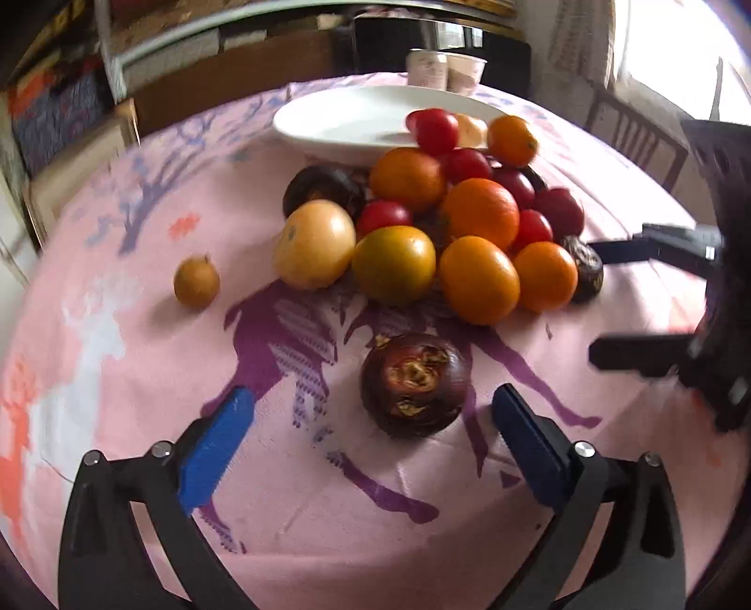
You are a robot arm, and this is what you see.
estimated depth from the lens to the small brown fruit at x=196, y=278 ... 127 mm
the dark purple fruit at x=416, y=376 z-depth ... 97 mm
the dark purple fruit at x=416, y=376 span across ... 39 mm
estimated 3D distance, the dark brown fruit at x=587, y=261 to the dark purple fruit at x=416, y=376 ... 123 mm
